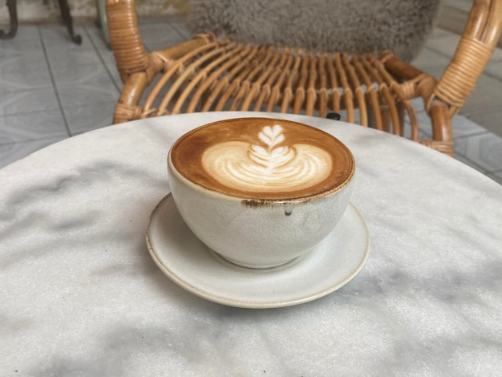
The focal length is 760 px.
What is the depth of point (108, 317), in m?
0.454
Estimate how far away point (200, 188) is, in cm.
44.6
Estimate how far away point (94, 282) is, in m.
0.478
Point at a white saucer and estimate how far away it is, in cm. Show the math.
Position in the image: (253, 281)
Opposite edges: (151, 257), (360, 268)
Size in pixels = sqrt((360 - 151)^2 + (268 - 257)^2) = 209 px
True size ≈ 13.2 cm
Distance from the camera = focal length * true size / size in pixels = 760 * 13.2 / 209 = 48.0 cm
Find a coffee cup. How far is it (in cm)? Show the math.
Position in the image: (261, 187)
Opposite edges: (169, 182), (350, 193)
Size in pixels = sqrt((350 - 169)^2 + (193 - 182)^2) = 181 px
True size ≈ 11.0 cm
Distance from the camera = focal length * true size / size in pixels = 760 * 11.0 / 181 = 46.2 cm
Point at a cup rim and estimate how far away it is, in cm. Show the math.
Position in the image: (262, 200)
Opposite edges: (168, 164), (354, 175)
Size in pixels = sqrt((354 - 168)^2 + (175 - 164)^2) = 186 px
True size ≈ 10.9 cm
Distance from the camera = focal length * true size / size in pixels = 760 * 10.9 / 186 = 44.5 cm
